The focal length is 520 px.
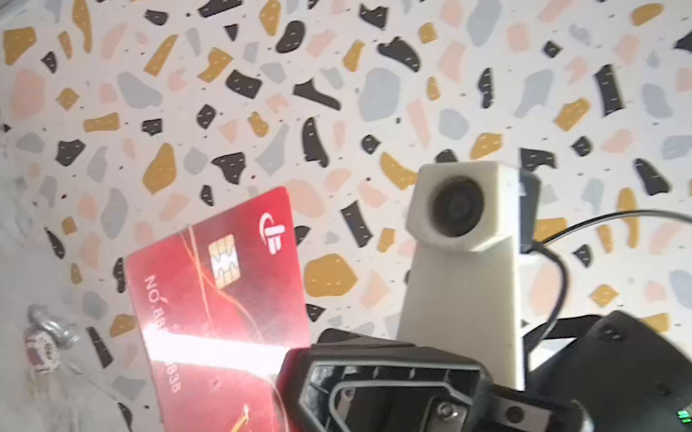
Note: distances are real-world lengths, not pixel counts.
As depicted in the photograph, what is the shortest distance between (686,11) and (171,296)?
800 millimetres

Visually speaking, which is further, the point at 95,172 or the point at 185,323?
the point at 95,172

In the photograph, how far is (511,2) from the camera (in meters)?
0.742

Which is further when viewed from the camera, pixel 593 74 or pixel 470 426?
pixel 593 74

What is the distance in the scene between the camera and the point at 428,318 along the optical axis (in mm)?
237

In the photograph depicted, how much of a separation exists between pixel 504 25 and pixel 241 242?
67.3cm

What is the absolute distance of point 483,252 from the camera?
227 millimetres

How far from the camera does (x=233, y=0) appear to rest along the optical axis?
68.9 cm

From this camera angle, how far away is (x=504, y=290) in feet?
0.731

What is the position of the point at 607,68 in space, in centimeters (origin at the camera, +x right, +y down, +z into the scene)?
(28.1, -14.9, 75.4)

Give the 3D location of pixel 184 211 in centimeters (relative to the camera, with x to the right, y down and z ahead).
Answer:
(-21.1, -0.7, 66.2)

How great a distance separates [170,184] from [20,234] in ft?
0.697

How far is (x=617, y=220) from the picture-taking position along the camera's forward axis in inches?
28.97

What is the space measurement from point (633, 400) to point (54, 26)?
2.320 feet

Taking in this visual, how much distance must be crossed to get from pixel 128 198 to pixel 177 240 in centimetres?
59.3

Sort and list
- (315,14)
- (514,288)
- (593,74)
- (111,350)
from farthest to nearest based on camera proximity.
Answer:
(593,74)
(315,14)
(111,350)
(514,288)

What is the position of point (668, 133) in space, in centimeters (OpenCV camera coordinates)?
(34.9, -7.7, 76.0)

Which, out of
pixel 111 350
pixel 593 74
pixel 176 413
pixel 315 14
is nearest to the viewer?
pixel 176 413

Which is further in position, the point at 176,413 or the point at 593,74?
the point at 593,74

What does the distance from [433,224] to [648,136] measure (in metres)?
0.613

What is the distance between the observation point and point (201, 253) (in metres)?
0.118

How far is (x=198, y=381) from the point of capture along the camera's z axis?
118mm

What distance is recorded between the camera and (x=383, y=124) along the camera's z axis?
71.0 centimetres
